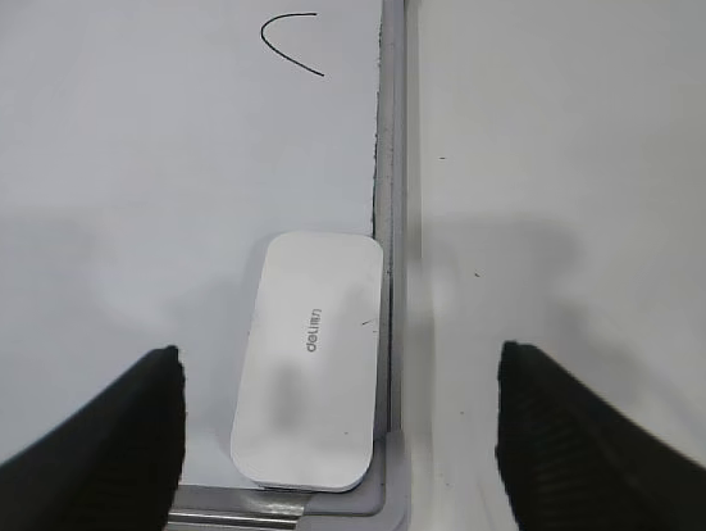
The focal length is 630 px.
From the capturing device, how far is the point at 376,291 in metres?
0.318

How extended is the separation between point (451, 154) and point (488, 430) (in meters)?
0.188

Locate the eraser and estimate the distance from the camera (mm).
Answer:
(310, 359), 294 mm

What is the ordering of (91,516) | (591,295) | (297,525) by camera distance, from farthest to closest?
(591,295) > (297,525) > (91,516)

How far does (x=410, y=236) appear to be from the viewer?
1.249ft

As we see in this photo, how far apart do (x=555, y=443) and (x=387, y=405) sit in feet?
0.736

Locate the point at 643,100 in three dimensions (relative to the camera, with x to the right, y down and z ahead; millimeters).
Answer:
(208, -118, 454)

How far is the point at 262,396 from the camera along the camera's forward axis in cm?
28.4

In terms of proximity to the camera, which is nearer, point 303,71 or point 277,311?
point 277,311

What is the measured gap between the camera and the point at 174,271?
360mm

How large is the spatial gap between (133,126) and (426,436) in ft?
0.920

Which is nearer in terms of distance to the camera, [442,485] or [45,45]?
[442,485]

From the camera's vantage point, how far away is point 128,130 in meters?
0.423

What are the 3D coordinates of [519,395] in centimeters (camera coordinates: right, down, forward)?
(2.8, 2.2, 10.7)

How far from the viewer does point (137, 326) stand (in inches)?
13.38

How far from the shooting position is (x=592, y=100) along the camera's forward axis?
1.486 ft

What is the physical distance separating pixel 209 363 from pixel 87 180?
157mm

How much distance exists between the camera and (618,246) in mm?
380
